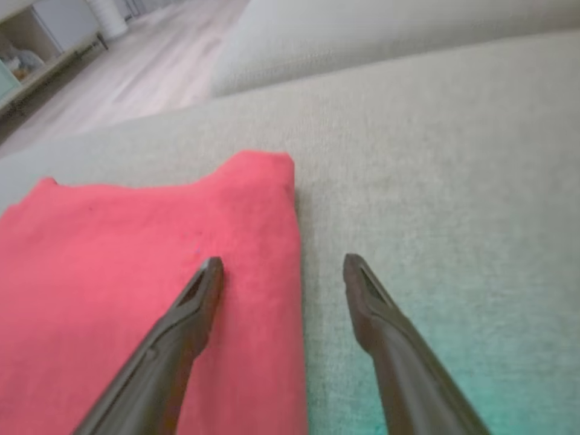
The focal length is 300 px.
Question: What's the distance to the point at (93,49) from the camera position?
a. 4034 millimetres
b. 2693 millimetres
Answer: b

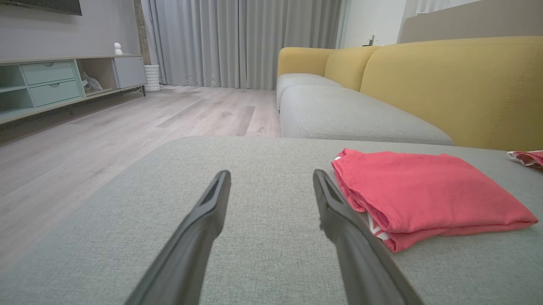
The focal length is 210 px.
Question: What's the distance to the point at (76,133) from the camera position?
a. 3009 millimetres
b. 1434 millimetres
Answer: b

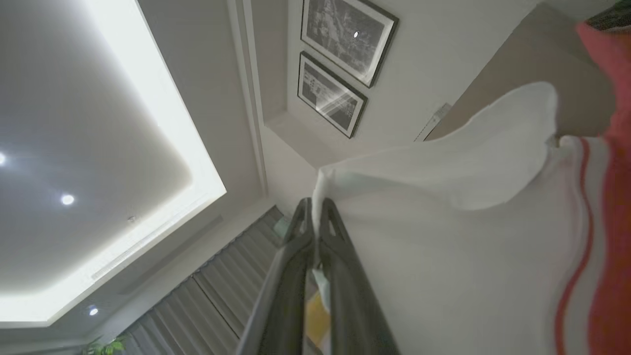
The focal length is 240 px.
Question: What's the distance to the point at (107,218) from the camera position?
a. 2159 millimetres
b. 271 millimetres
c. 541 millimetres
d. 1081 millimetres
Answer: a

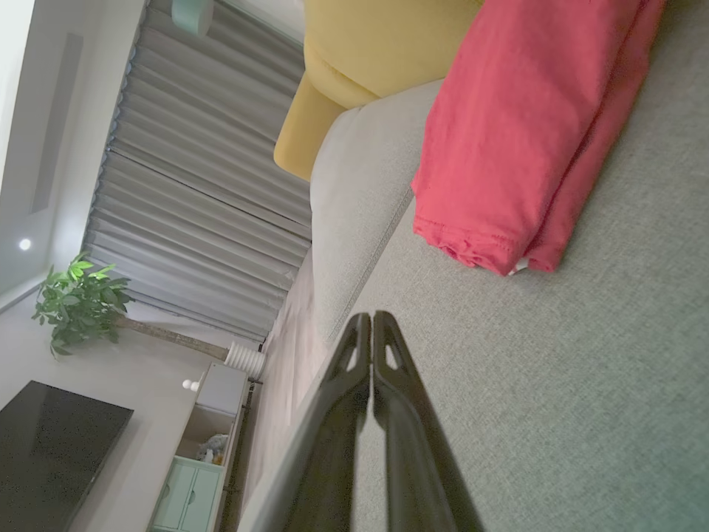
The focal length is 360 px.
Question: What's the distance to the point at (279,103) from the camera position?
a. 3481 millimetres
b. 726 millimetres
c. 7623 millimetres
d. 1590 millimetres
Answer: a

